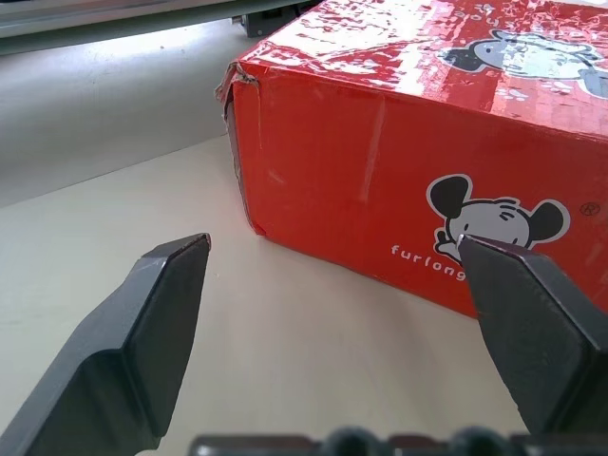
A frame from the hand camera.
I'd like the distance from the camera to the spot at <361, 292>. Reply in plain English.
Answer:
That's 15.4 cm.
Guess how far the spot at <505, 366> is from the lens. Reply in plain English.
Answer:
Depth: 8.1 cm.
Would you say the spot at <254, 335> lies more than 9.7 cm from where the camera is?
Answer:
Yes
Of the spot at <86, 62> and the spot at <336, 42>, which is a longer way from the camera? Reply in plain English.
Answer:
The spot at <86, 62> is further away.
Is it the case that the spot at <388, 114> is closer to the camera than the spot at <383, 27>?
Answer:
Yes
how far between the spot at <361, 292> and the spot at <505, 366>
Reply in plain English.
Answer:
Close to 7.6 cm.
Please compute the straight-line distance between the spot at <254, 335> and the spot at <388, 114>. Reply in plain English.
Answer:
About 9.1 cm, straight-line.
